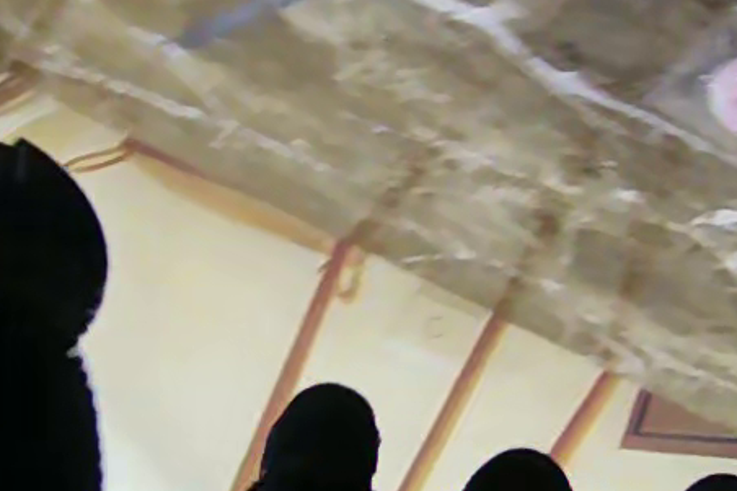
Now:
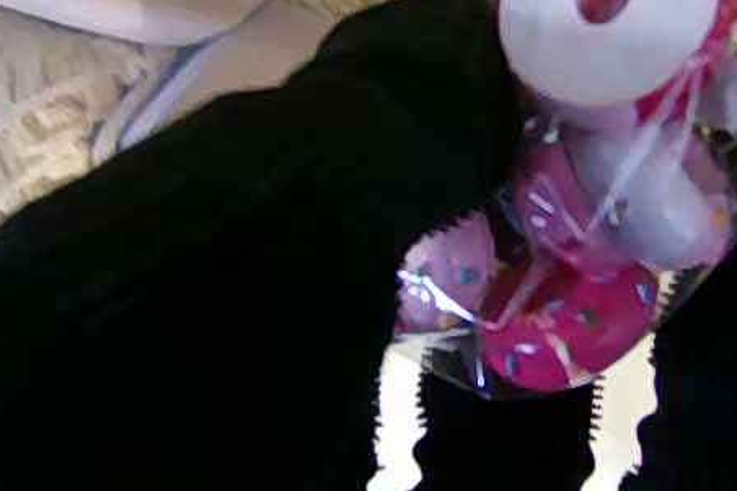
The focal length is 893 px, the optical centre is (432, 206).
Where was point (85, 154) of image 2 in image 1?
out of view
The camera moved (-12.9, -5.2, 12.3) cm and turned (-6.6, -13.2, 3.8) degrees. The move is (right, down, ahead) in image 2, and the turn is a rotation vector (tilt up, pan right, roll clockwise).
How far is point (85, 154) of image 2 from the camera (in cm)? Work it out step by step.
In image 1: out of view, so can't triangulate
Depth by eye ≈ 47.2 cm
